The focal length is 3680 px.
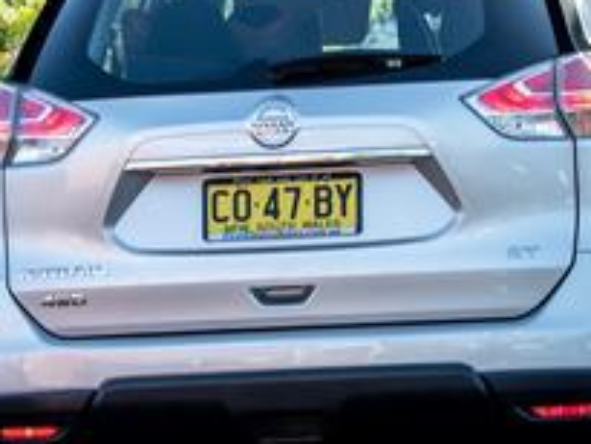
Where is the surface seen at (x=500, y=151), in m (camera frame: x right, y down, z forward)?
(0.51, -0.17, 9.12)

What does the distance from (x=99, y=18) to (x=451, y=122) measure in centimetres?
105

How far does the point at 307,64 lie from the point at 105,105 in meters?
0.53

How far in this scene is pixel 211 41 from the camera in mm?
9461

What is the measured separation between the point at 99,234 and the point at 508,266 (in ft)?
3.40

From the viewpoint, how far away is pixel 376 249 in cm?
911

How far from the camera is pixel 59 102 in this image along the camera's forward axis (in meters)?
9.41

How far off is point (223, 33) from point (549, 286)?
3.59 feet

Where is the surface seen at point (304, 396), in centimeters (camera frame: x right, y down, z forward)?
(2, 43, 910)

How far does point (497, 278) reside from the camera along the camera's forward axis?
9.09 meters

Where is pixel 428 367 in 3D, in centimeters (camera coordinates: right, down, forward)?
(33, 36, 908)

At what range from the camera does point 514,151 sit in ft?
29.9

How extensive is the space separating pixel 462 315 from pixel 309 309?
0.38 m

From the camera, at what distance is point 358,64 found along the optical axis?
9292 millimetres

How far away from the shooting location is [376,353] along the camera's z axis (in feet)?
29.8

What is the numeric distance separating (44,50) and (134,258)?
27.5 inches

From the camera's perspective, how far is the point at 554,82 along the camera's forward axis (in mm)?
9203

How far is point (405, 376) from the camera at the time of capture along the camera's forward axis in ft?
29.8
